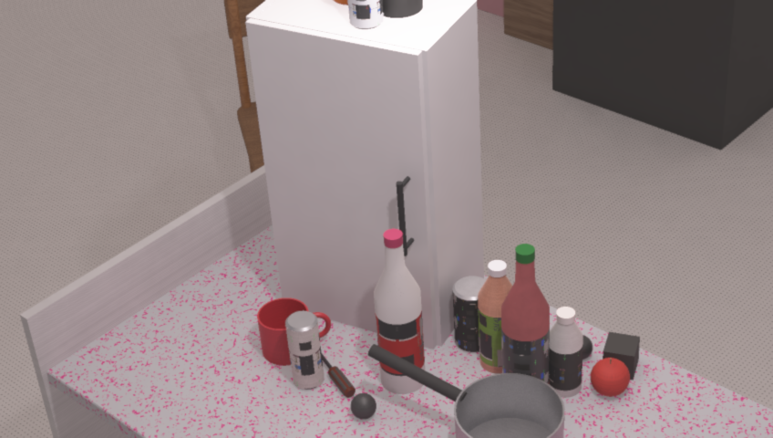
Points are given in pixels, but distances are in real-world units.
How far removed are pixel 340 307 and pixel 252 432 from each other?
0.30 meters

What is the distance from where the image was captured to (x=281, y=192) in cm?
236.7

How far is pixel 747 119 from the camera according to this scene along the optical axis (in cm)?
441.2

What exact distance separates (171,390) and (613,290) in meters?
1.75

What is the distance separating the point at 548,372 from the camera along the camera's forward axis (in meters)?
2.25

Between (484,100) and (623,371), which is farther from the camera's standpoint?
(484,100)

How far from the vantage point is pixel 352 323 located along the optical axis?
8.080 feet

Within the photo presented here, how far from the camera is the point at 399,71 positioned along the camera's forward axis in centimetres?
210.6

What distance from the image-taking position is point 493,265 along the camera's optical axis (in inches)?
88.67

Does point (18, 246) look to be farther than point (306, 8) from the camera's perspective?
Yes

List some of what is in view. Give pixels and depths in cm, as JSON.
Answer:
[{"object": "bottle", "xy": [492, 316], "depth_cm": 227.3}]

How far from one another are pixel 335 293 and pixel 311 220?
0.497ft

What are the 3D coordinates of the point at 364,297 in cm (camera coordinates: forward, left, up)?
(241.3, 3.9, -13.7)

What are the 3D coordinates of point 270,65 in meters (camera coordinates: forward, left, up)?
(2.222, 0.186, 0.246)

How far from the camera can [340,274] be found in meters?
2.41

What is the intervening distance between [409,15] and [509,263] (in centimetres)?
184.1

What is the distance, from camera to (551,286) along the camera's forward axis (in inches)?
150.90
